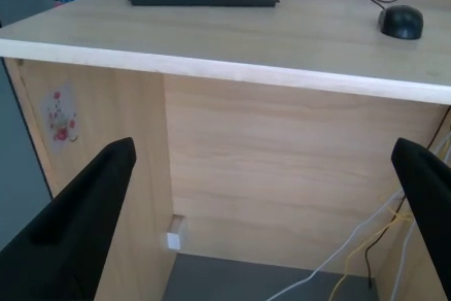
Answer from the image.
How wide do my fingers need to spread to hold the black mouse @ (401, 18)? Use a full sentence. The width of the black mouse @ (401, 18) is 52 millimetres.
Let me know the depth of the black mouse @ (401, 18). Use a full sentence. The distance between the lens and the black mouse @ (401, 18) is 419 millimetres.
